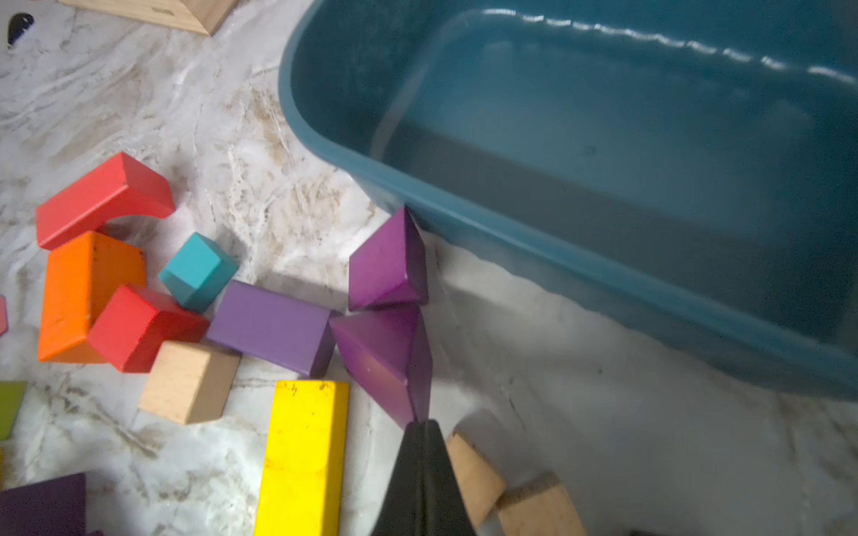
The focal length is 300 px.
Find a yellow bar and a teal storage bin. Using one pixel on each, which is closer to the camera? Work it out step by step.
Yellow bar: pixel (305, 451), depth: about 12.2 cm
Teal storage bin: pixel (627, 146), depth: about 14.5 cm
Depths: 12.2 < 14.5
Closer: yellow bar
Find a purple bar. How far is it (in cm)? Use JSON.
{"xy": [266, 324], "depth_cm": 14.3}
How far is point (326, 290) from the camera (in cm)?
15.8
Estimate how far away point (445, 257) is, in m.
0.150
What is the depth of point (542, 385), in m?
0.125
